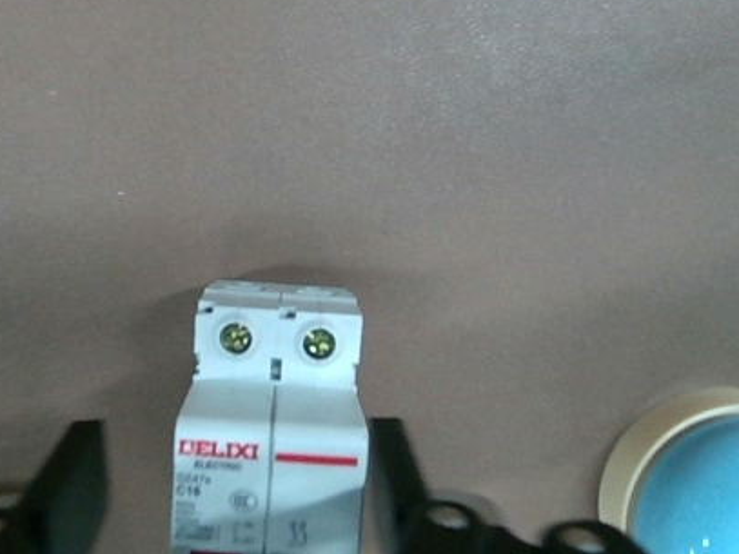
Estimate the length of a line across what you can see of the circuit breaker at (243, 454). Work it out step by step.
True span ≈ 3.6 cm
Edge pixels: (173, 452), (369, 458)
Span in pixels = √((369 - 173)² + (458 - 452)²) = 196 px
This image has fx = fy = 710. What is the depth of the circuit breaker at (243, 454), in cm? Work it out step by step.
Distance from the camera = focal length · true span / span in pixels = 710 · 3.6 / 196 = 13.0 cm
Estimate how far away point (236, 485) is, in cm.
12.8
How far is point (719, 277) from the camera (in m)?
0.190
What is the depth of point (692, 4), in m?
0.186
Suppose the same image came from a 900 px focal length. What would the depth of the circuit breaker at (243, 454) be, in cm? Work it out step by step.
Distance from the camera = focal length · true span / span in pixels = 900 · 3.6 / 196 = 16.5 cm
